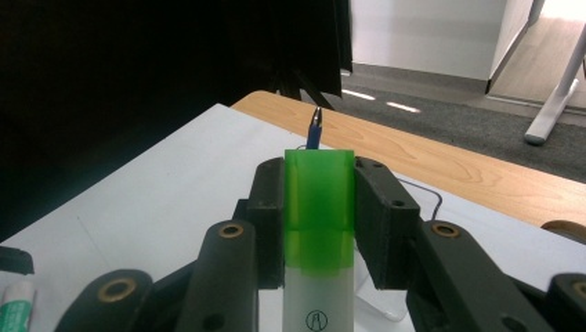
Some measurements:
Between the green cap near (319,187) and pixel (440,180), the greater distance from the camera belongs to pixel (440,180).
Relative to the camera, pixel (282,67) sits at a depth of 147.4 centimetres.
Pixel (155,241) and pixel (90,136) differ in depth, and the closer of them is pixel (155,241).
